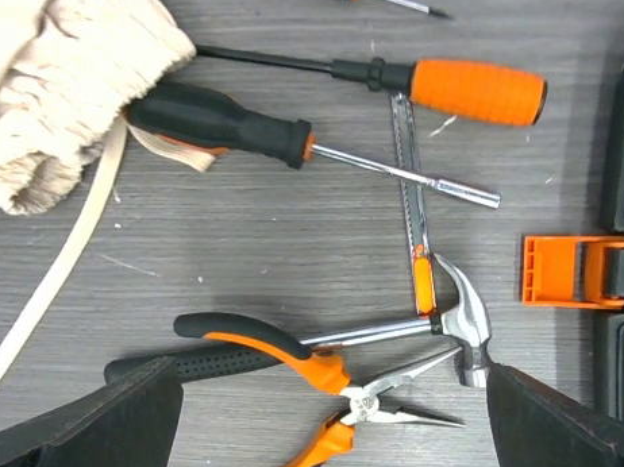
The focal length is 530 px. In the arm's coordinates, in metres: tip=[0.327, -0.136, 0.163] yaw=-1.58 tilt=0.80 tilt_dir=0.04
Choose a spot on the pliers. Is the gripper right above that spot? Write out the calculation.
Pliers: at (323, 369)
Spot straight below the gripper: (347, 320)
Error right in the picture ≈ -0.011 m
Error up in the picture ≈ -0.022 m
Picture right, in the arm's axes = (cos(yaw), sin(yaw)) = (cos(-1.58), sin(-1.58)) = (-0.009, -1.000)
Picture up, in the arm's axes = (-sin(yaw), cos(yaw)) = (1.000, -0.009)
Move = error right * picture right + error up * picture up = -0.011 * (-0.009, -1.000) + (-0.022) * (1.000, -0.009) = (-0.022, 0.011) m
New position = tip + move = (0.327, -0.136) + (-0.022, 0.011) = (0.305, -0.125) m
Distance to move = sqrt((-0.022)^2 + 0.011^2) = 0.025 m
Lined up (within 0.02 m)? 0.025 >= 0.02, so no
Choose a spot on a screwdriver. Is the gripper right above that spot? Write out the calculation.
Screwdriver: at (203, 119)
Spot straight below the gripper: (347, 320)
Error right in the picture ≈ -0.071 m
Error up in the picture ≈ 0.101 m
Picture right, in the arm's axes = (cos(yaw), sin(yaw)) = (cos(-1.58), sin(-1.58)) = (-0.009, -1.000)
Picture up, in the arm's axes = (-sin(yaw), cos(yaw)) = (1.000, -0.009)
Move = error right * picture right + error up * picture up = -0.071 * (-0.009, -1.000) + 0.101 * (1.000, -0.009) = (0.102, 0.070) m
New position = tip + move = (0.327, -0.136) + (0.102, 0.070) = (0.429, -0.066) m
Distance to move = sqrt(0.102^2 + 0.070^2) = 0.124 m
Lined up (within 0.02 m)? 0.124 >= 0.02, so no
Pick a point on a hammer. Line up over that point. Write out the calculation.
Hammer: at (465, 321)
Spot straight below the gripper: (347, 320)
Error right in the picture ≈ 0.061 m
Error up in the picture ≈ 0.003 m
Picture right, in the arm's axes = (cos(yaw), sin(yaw)) = (cos(-1.58), sin(-1.58)) = (-0.009, -1.000)
Picture up, in the arm's axes = (-sin(yaw), cos(yaw)) = (1.000, -0.009)
Move = error right * picture right + error up * picture up = 0.061 * (-0.009, -1.000) + 0.003 * (1.000, -0.009) = (0.002, -0.061) m
New position = tip + move = (0.327, -0.136) + (0.002, -0.061) = (0.329, -0.197) m
Distance to move = sqrt(0.002^2 + (-0.061)^2) = 0.061 m
Lined up already (within 0.02 m)? 0.061 >= 0.02, so no
